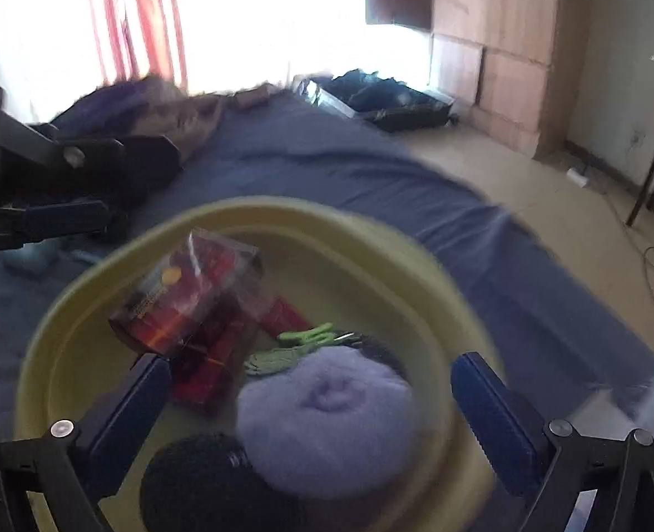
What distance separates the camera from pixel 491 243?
11.40 inches

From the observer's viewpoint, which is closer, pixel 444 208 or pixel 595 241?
pixel 444 208

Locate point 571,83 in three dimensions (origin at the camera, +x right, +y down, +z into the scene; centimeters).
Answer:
(121.0, -86.0, 117.1)

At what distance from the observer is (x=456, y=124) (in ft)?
5.235

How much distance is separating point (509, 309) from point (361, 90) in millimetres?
1530

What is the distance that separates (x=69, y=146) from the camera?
187 millimetres

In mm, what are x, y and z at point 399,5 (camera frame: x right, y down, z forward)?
(442, -1491, 1530)

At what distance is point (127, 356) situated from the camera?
20.6 centimetres

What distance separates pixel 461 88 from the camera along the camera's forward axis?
4.724 ft

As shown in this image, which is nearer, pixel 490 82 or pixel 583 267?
pixel 583 267

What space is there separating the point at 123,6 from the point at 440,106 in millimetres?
1620

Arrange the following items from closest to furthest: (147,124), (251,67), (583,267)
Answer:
(147,124) < (583,267) < (251,67)

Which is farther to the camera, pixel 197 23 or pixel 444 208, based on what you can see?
pixel 197 23

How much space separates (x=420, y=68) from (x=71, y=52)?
5.766ft

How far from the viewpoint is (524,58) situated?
110.2cm

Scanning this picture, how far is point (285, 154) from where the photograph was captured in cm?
42.7

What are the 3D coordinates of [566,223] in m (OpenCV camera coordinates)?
(1.000, -0.164, 1.164)

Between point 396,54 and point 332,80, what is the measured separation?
434mm

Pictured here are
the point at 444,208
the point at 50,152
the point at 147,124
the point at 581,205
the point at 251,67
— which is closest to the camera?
the point at 50,152

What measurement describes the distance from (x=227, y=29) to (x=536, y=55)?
1.501 m

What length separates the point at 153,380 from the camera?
8.8 centimetres

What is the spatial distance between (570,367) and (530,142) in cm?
150.0

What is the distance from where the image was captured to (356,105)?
1.453 metres
